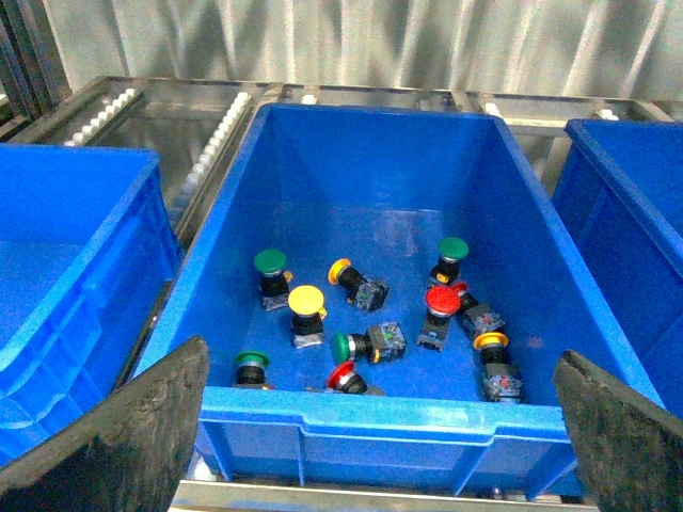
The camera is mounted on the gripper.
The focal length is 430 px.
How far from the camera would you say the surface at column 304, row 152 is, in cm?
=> 68.7cm
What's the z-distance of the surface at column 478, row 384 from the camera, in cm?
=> 47.0cm
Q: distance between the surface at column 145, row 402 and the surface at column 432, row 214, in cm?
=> 69.0cm
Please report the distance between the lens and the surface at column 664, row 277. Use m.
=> 0.419m
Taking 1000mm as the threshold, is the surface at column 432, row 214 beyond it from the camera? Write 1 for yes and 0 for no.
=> 0
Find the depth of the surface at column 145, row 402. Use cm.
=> 7.4cm
